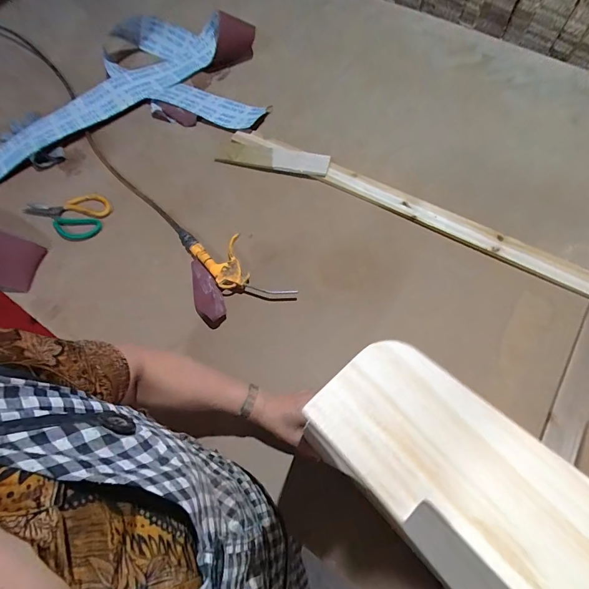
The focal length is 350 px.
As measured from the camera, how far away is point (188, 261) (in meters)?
0.677

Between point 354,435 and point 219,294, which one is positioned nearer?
point 354,435

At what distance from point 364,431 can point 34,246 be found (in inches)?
29.40

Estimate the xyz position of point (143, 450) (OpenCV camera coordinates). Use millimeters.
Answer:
(-101, 104, 234)

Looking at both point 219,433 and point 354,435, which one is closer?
point 354,435

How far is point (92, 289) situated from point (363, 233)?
0.530 m

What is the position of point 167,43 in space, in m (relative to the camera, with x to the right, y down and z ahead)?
(-0.318, -0.630, 0.874)

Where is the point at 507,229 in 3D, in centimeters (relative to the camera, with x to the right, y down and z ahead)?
(42.5, -13.0, 69.5)

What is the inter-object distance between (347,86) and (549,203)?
716 millimetres

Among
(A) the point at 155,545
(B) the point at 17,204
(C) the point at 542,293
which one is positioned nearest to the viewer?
(A) the point at 155,545

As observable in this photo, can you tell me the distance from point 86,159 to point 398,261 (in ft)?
2.224

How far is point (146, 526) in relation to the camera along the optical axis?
20.8 cm

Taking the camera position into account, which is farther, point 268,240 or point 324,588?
point 324,588

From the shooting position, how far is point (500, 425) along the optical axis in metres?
0.132

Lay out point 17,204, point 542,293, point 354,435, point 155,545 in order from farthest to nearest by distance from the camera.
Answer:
1. point 17,204
2. point 542,293
3. point 155,545
4. point 354,435

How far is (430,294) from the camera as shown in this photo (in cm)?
66.5

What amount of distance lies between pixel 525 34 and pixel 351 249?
0.906m

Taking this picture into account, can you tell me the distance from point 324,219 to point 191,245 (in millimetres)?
269

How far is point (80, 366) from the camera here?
1.002ft

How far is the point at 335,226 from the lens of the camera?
2.304 feet

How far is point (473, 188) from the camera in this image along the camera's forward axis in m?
0.711

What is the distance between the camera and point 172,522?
220mm

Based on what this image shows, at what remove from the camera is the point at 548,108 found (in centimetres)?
85.5
